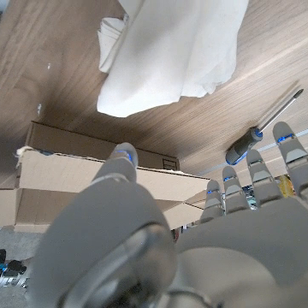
estimated depth of the cloth at [168, 51] (cm):
16.3
camera range to the package at [82, 172] (cm):
25.8
sensor-to-spot at [284, 119] distance (cm):
33.6
Distance (the spot at [274, 115], the cloth at [168, 51]) (cm):
24.8
